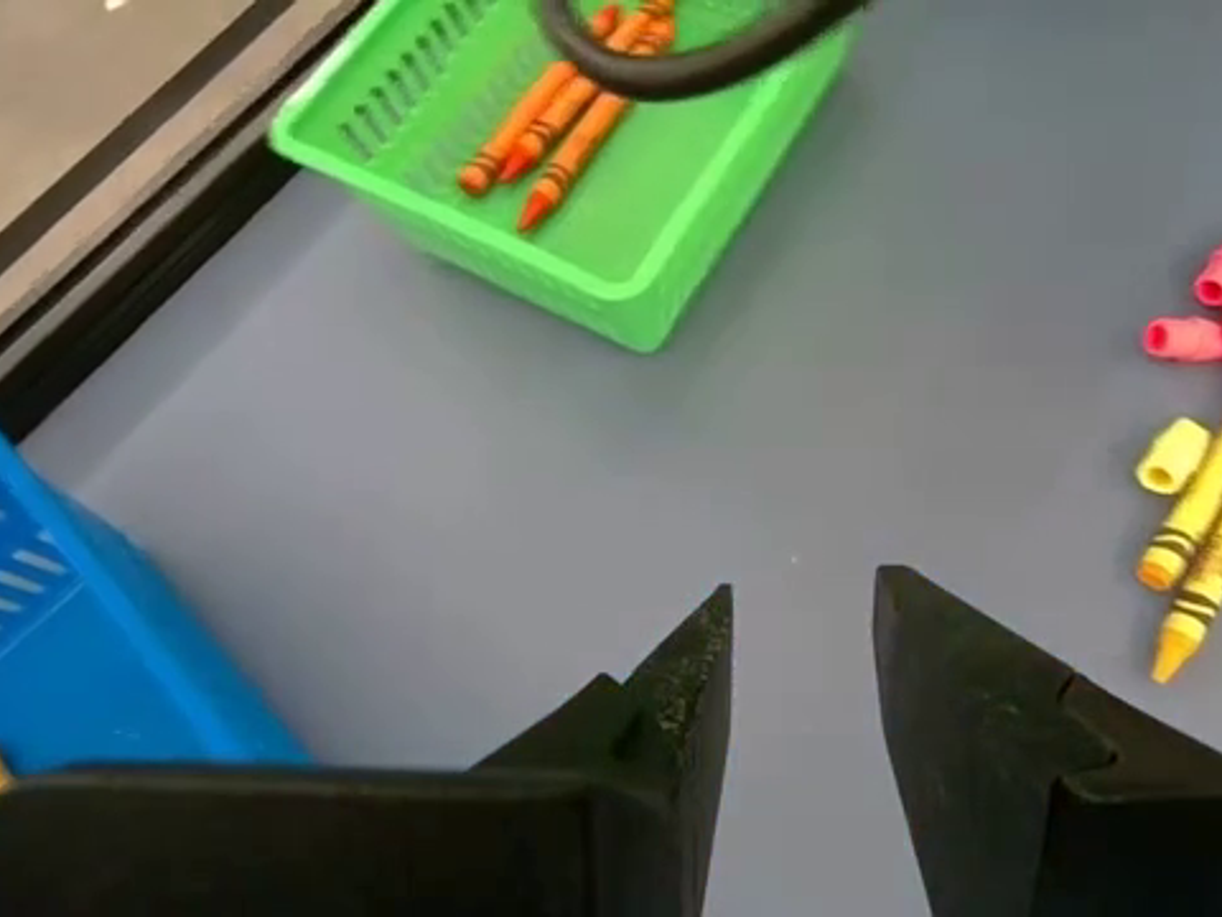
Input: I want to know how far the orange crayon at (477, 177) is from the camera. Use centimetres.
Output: 25.8 cm
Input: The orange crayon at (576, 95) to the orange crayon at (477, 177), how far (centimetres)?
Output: 4.3 cm
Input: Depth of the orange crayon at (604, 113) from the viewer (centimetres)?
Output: 26.7 cm
